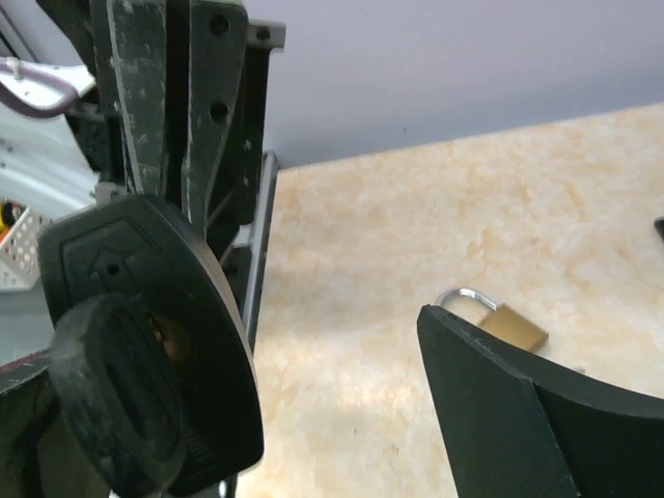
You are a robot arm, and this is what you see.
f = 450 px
Operator: nearer the camera? the point at (374, 82) or the point at (419, 471)
Robot: the point at (419, 471)
Operator: Work out whether the point at (396, 55) or the point at (128, 93) is the more distant one.
Robot: the point at (396, 55)
Operator: The point at (314, 233) further away than the point at (317, 474)?
Robot: yes
